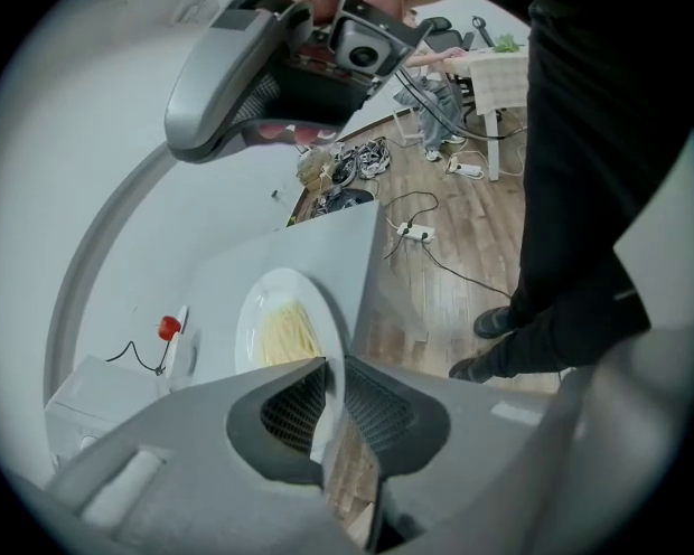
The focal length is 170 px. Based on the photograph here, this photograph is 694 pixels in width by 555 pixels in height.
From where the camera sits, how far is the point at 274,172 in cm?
168.9

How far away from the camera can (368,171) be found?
5.131 ft

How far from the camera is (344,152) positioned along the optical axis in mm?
2022

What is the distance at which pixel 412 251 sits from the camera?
3.433 ft

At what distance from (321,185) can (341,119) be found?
2.160 meters

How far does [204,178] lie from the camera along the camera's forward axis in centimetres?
102.5

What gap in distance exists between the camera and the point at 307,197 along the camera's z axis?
2.067 metres

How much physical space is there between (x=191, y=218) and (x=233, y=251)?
1.217 metres

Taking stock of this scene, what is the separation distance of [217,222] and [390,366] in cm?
163.8

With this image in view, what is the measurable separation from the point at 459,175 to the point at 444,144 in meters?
0.520

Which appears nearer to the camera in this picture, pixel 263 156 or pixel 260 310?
pixel 260 310

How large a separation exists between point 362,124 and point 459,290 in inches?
109.00

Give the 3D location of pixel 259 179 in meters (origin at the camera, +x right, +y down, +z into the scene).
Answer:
(-0.925, -1.042, 1.516)

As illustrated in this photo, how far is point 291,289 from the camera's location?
15.9cm

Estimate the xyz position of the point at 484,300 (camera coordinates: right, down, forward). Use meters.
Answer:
(0.705, 0.119, 0.735)

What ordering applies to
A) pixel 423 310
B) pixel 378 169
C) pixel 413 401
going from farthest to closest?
pixel 378 169 > pixel 423 310 > pixel 413 401

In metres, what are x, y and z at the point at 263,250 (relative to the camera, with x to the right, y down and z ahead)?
(-0.133, -0.044, 0.250)

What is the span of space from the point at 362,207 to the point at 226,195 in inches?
65.09

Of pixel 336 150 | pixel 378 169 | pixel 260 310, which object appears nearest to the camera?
pixel 260 310

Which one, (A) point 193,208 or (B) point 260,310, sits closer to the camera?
(B) point 260,310

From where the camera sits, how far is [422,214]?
1.115 metres

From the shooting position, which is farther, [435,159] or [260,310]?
[435,159]

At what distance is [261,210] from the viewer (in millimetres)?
1566
